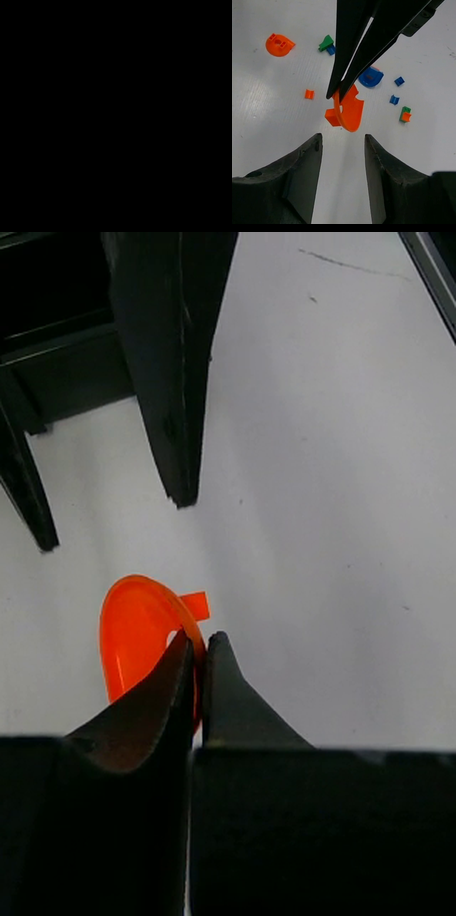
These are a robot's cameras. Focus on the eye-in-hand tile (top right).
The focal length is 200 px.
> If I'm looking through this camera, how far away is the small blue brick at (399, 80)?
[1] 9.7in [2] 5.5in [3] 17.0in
3
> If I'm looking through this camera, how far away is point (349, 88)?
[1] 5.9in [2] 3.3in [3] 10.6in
1
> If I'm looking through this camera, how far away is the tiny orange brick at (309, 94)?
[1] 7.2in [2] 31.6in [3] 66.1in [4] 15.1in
4
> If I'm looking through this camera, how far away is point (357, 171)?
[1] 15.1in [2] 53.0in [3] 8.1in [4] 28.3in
1
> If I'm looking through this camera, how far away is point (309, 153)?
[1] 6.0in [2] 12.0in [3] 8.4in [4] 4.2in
4
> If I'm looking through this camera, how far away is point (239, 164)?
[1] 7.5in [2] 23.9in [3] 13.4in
3
